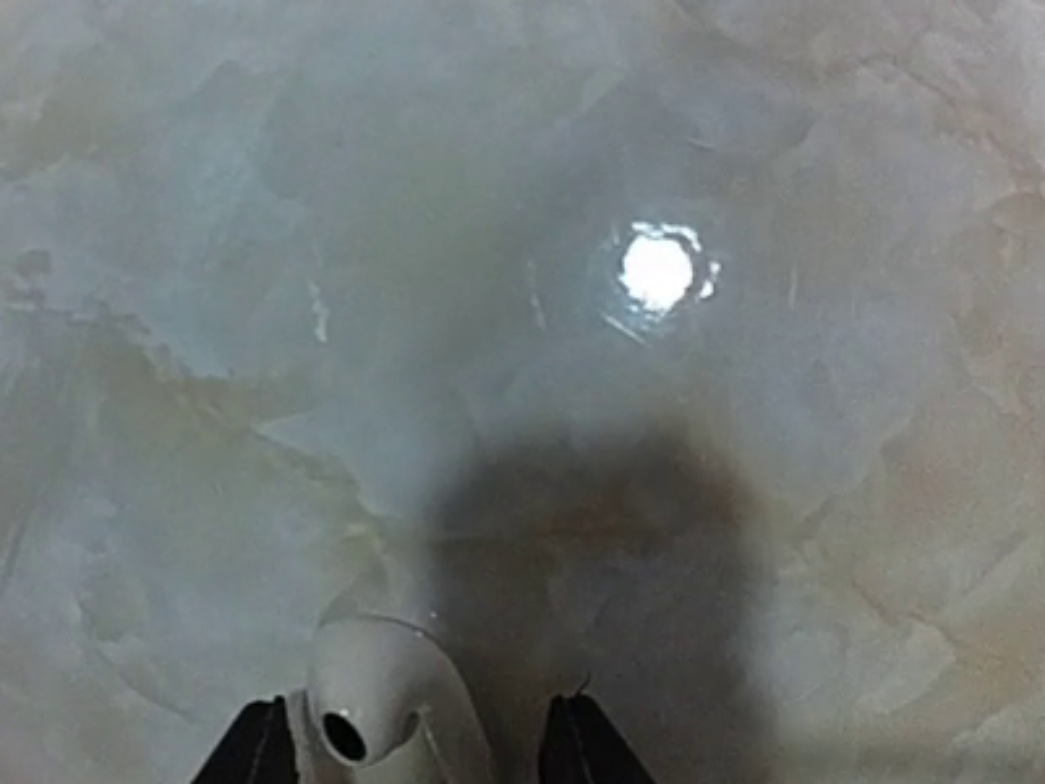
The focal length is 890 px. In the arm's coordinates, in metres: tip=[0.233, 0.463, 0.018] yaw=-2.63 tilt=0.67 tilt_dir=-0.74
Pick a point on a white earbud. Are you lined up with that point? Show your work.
White earbud: pixel (393, 735)
Going straight down, the gripper lands at: (416, 741)
Error right in the picture ≈ -0.003 m
Error up in the picture ≈ 0.001 m
Picture right, in the arm's axes = (cos(yaw), sin(yaw)) = (cos(-2.63), sin(-2.63)) = (-0.872, -0.490)
Picture up, in the arm's axes = (-sin(yaw), cos(yaw)) = (0.490, -0.872)
Move = error right · picture right + error up · picture up = -0.003 · (-0.872, -0.490) + 0.001 · (0.490, -0.872) = (0.003, 0.001) m
Target = tip + move = (0.233, 0.463) + (0.003, 0.001) = (0.236, 0.464) m
Distance to move = √(0.003² + 0.001²) = 0.003 m
Lined up (within 0.02 m)? 0.003 < 0.02, so yes
